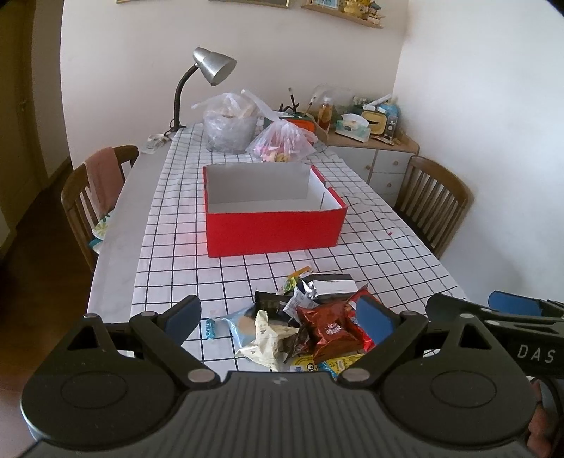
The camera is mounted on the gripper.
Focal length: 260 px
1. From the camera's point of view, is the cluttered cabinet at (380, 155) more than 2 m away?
No
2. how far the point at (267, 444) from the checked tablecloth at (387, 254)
0.602 m
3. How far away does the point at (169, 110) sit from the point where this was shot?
1.091 m
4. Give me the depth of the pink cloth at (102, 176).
0.816 m
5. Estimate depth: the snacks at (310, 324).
0.371 m
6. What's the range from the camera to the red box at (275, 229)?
0.500 m
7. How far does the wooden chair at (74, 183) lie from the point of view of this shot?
0.679 m
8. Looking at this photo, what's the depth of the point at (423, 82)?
1.122 m
